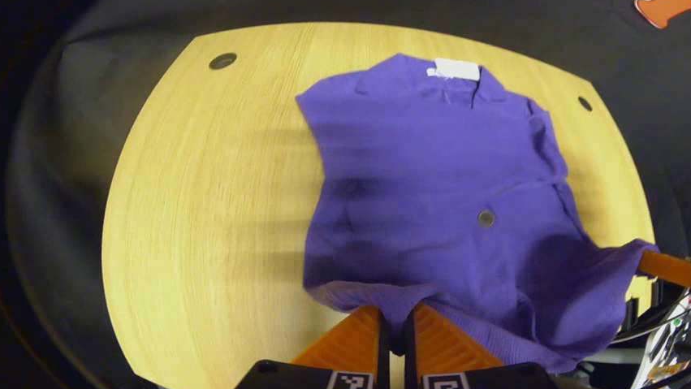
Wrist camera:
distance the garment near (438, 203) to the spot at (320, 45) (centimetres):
38.9
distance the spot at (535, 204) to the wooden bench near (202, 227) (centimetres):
47.6
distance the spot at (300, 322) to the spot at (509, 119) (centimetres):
47.7
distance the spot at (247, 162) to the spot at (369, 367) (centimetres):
32.1
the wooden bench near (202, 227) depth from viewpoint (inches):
11.9
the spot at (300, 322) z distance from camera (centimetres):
26.5
